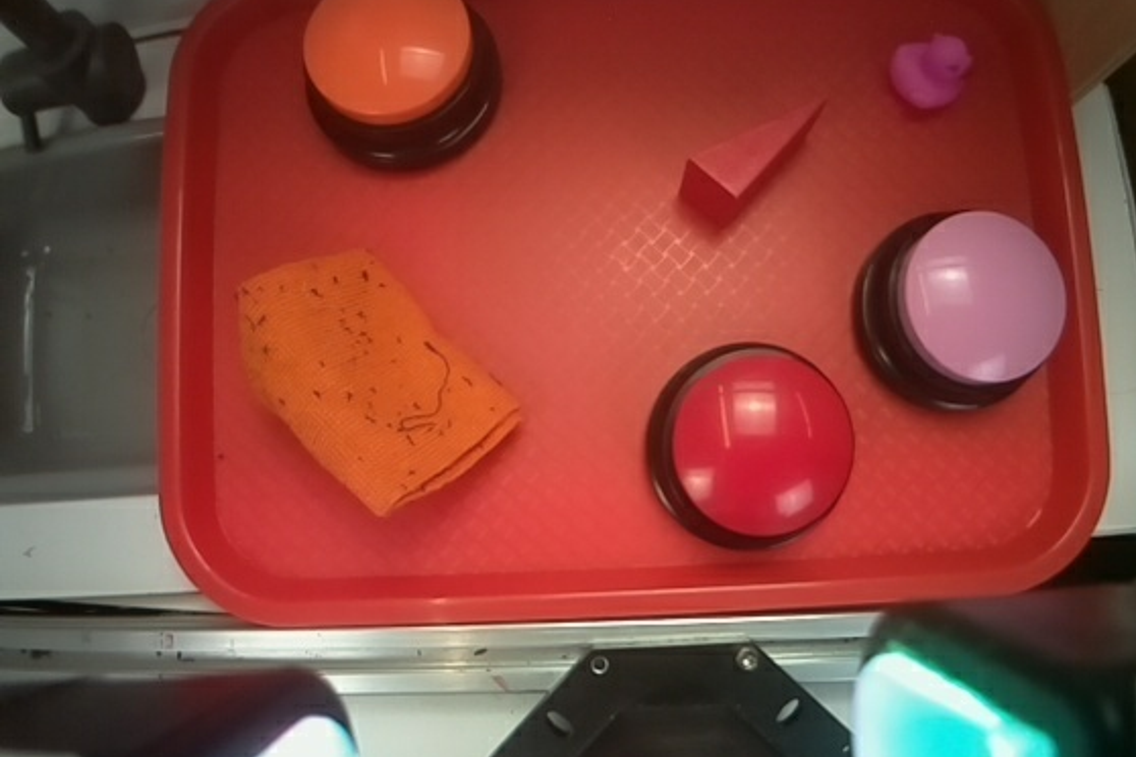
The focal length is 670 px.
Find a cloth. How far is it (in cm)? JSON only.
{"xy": [367, 381], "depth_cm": 24.5}
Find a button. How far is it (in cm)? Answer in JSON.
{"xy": [395, 60], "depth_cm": 25.5}
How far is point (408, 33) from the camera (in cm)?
25.2
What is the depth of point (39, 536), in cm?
28.2
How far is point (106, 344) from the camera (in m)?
0.287
